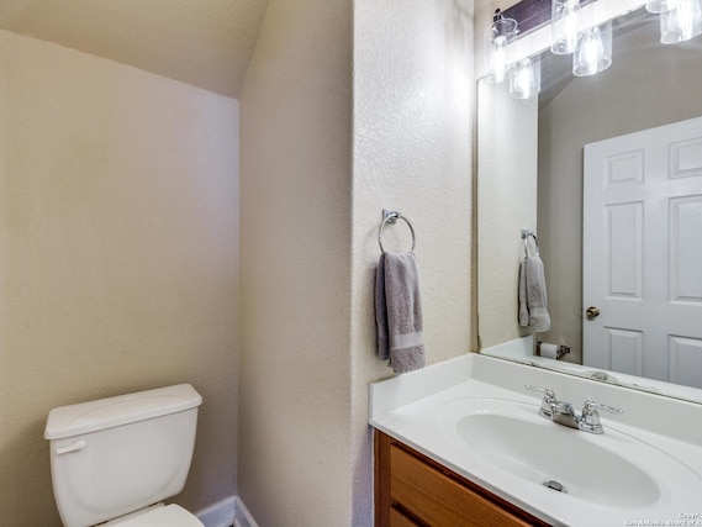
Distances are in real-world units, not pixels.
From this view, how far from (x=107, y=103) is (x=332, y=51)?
0.96m

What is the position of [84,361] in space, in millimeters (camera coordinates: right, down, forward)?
(-1045, 381, 1238)

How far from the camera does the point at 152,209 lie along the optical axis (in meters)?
1.38

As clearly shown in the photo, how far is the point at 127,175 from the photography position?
51.7 inches

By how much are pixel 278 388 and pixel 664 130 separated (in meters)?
1.47

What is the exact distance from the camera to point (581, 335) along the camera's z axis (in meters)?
1.13

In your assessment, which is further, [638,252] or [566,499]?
[638,252]

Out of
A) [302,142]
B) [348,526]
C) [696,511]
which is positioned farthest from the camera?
[302,142]

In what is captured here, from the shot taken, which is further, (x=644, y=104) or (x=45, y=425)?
(x=45, y=425)

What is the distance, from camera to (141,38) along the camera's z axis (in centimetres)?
125

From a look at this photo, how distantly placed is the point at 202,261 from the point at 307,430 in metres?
0.88

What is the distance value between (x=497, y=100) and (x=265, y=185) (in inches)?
38.7

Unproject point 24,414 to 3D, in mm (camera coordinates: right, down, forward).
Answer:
(-1186, 544, 1135)

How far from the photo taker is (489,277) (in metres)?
1.35

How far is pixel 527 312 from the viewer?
127cm

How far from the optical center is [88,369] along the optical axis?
1245 mm

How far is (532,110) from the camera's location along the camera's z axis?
48.7 inches

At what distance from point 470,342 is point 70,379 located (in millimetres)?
1565

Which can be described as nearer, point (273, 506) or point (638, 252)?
point (638, 252)

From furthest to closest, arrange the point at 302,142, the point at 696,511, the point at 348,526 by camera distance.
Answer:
the point at 302,142 → the point at 348,526 → the point at 696,511

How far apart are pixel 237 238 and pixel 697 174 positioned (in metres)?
1.62

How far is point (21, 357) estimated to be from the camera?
113cm

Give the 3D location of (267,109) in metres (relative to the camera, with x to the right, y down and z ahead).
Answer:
(-0.35, -0.64, 1.34)
